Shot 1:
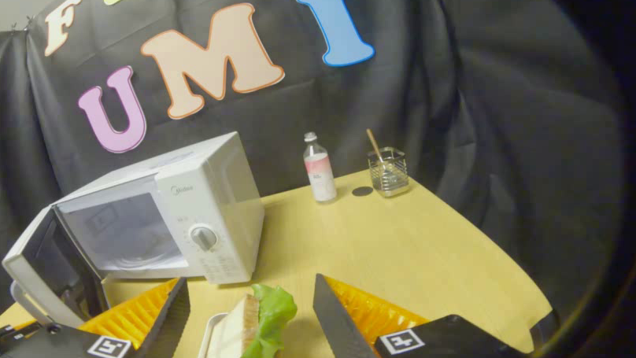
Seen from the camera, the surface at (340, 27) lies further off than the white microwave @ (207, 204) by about 26.8 centimetres.
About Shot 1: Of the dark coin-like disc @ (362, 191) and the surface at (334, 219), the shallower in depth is the surface at (334, 219).
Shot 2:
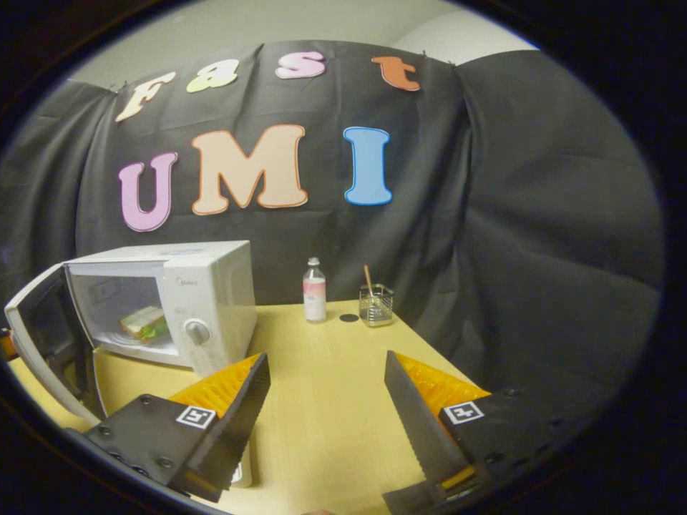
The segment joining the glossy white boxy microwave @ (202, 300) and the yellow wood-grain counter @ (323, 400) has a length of 25.4 centimetres.
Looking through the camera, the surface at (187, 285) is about 26.3 centimetres away.
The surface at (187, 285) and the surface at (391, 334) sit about 45.5 centimetres from each other.
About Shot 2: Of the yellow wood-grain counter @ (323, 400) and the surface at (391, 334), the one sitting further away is the surface at (391, 334).
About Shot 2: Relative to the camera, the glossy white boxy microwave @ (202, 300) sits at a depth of 27.2 centimetres.
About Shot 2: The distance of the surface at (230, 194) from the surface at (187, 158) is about 22.6 centimetres.
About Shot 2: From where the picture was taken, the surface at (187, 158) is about 54.4 centimetres away.
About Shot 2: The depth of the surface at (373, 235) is 71.9 centimetres.
